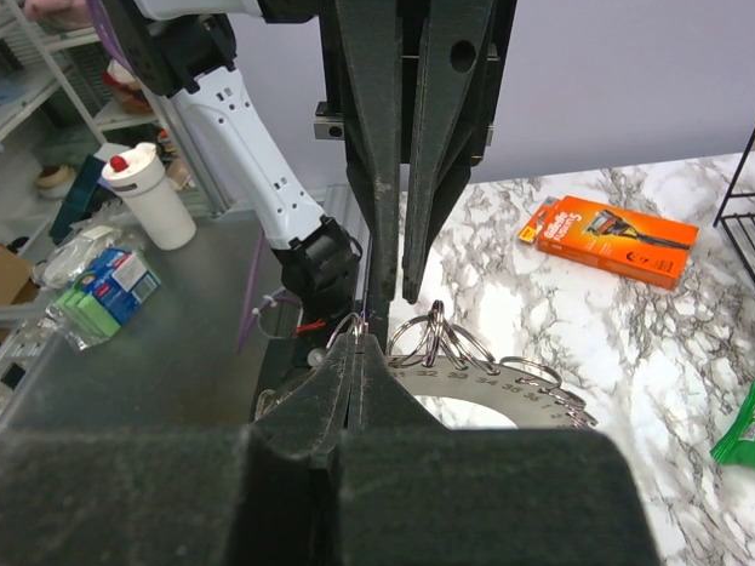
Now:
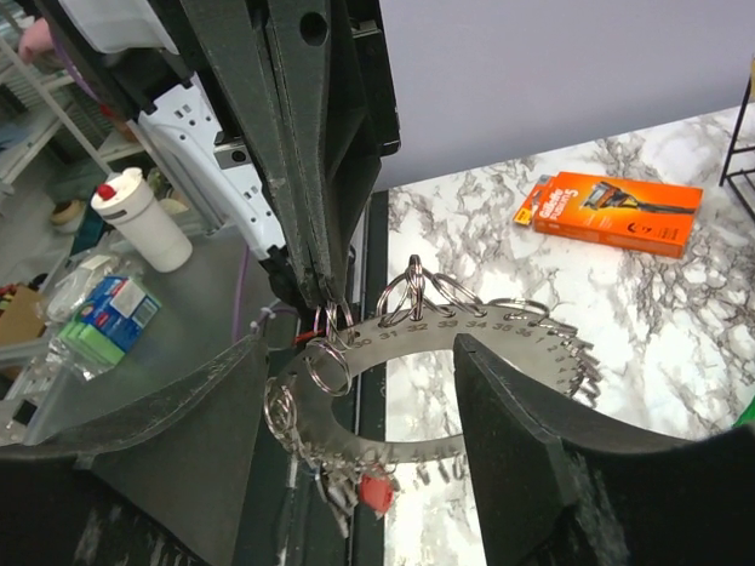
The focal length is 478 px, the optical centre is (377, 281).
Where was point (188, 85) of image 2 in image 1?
[231, 68]
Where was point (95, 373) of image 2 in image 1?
[88, 344]
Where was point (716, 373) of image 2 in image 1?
[698, 401]
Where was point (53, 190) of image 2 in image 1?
[42, 153]
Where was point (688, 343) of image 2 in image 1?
[674, 370]
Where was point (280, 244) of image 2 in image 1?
[302, 236]
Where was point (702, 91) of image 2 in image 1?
[704, 135]
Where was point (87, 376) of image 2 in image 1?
[81, 345]
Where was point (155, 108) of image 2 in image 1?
[198, 87]
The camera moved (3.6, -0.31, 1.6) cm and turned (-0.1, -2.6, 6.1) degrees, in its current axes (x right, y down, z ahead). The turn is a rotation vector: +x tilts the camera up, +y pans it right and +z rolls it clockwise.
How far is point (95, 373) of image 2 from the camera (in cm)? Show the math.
Same point in image 1: (88, 344)
Lens distortion: small
Without the rotation = (88, 344) rotated by (0.1, 2.6, -6.1) degrees = (125, 370)
Disparity in x = 125 − 95 = 30 px
Pixels from centre = 125 − 377 = -252 px
Depth = (focal length × move right − pixels from centre × move ahead) / disparity = (478 × 3.6 − (-252) × 1.6) / 30 = (1720.8 − (-403.2)) / 30 = 2124 / 30 = 70.8 cm
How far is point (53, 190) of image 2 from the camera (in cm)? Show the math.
Same point in image 1: (42, 153)
Lens distortion: small
Without the rotation = (42, 153) rotated by (0.1, 2.6, -6.1) degrees = (62, 190)
Disparity in x = 62 − 53 = 9 px, too small to triangulate
Depth ≈ 269.8 cm
